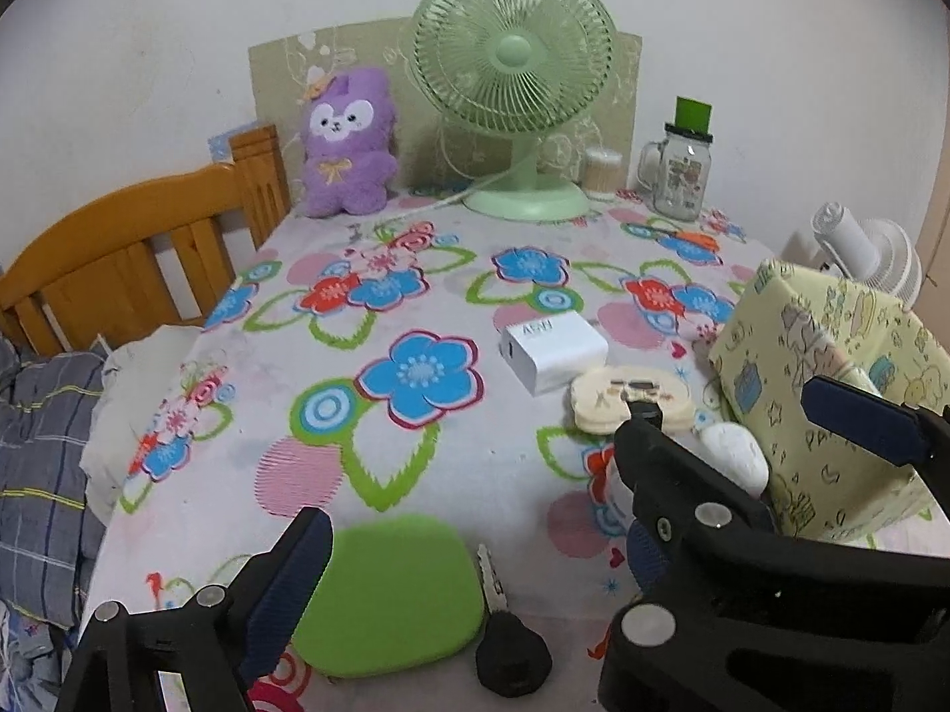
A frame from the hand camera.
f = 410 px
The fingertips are 6.6 cm off the work surface.
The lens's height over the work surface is 18.4 cm.
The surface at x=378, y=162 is 6.8 cm above the work surface.
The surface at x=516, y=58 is 20.2 cm above the work surface.
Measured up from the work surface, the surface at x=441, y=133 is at 8.7 cm.
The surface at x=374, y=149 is 8.5 cm above the work surface.
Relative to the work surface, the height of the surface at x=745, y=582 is 12.7 cm.
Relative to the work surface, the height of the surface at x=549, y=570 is 0.0 cm.
